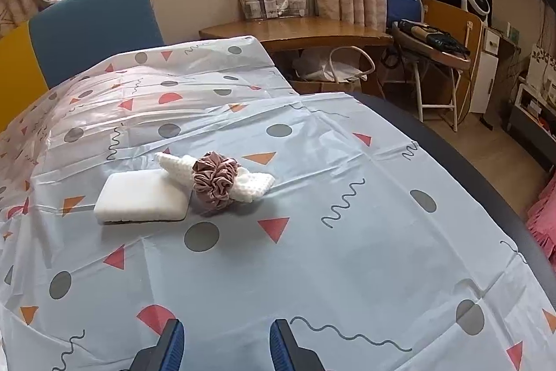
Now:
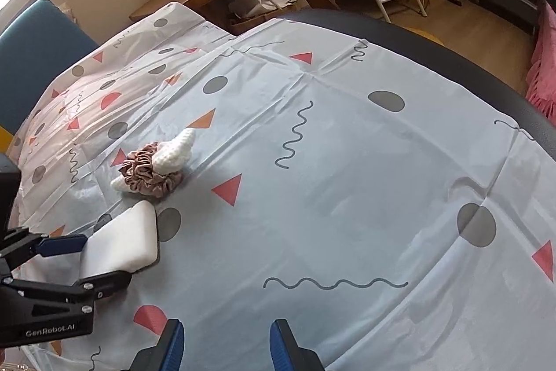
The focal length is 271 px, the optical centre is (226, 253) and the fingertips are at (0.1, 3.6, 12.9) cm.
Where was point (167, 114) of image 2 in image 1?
[225, 136]
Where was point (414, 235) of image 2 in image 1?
[421, 313]
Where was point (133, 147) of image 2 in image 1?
[182, 152]
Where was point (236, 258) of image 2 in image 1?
[267, 290]
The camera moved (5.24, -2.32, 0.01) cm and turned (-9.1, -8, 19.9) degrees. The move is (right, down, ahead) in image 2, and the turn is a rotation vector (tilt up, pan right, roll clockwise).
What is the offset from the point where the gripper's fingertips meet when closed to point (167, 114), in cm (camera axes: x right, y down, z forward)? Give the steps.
Same point in image 1: (225, 136)
Lens distortion: too large to triangulate
Estimated depth ≈ 28.5 cm
Right of the camera ≈ -6.9 cm
Down from the camera ≈ -16.4 cm
Offset = (right, down, depth) − fingertips = (-6.9, -16.4, 28.5) − (0.1, 3.6, 12.9) = (-7.0, -20.0, 15.6) cm
Between the fingers? no
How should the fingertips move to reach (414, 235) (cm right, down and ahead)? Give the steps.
Same point in image 1: (421, 313)
Lens distortion: too large to triangulate
Estimated depth ≈ 13.5 cm
Right of the camera ≈ 11.4 cm
Down from the camera ≈ -1.1 cm
Offset = (right, down, depth) − fingertips = (11.4, -1.1, 13.5) − (0.1, 3.6, 12.9) = (11.3, -4.7, 0.6) cm
Between the fingers? no
